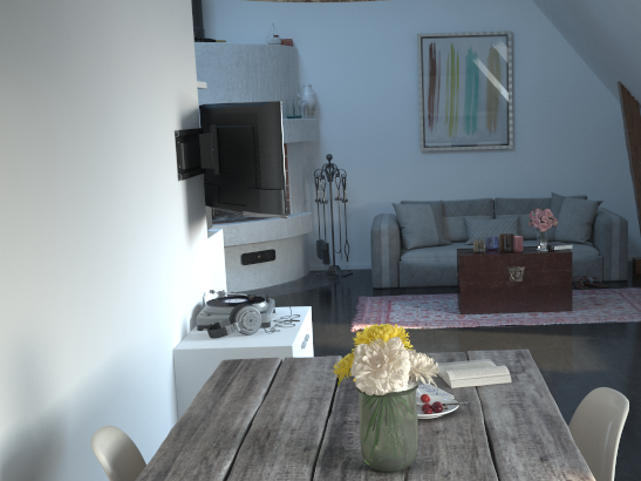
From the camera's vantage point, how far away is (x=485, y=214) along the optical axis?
10280 mm

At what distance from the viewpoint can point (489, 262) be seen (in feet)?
27.3

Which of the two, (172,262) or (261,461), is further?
(172,262)

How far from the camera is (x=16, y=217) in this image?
3.34m

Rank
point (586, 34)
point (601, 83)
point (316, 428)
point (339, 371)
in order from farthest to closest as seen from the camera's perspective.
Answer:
1. point (601, 83)
2. point (586, 34)
3. point (316, 428)
4. point (339, 371)

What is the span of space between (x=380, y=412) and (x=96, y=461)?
184cm

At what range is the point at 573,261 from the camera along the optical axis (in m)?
9.65

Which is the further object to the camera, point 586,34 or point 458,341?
point 586,34

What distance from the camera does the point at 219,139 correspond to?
20.3ft

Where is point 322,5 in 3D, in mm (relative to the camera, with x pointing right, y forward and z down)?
(37, 10811, -2381)

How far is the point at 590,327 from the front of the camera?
7.68 meters

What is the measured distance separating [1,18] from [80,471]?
1.58 metres

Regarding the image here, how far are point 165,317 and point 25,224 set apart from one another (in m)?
1.87

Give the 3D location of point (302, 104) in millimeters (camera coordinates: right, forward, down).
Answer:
(-165, 10616, -1351)

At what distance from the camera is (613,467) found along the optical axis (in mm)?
2902

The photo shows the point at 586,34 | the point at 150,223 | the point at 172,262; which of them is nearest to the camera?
the point at 150,223

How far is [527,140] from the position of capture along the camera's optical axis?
1080 centimetres

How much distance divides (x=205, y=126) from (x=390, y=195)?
4.84 meters

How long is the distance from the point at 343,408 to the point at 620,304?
5884mm

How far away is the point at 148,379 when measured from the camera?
15.8 feet

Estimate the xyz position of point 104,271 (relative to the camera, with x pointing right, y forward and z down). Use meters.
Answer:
(-0.85, 4.23, 0.13)

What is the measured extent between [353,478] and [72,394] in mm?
1567

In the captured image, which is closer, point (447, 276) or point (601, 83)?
point (447, 276)
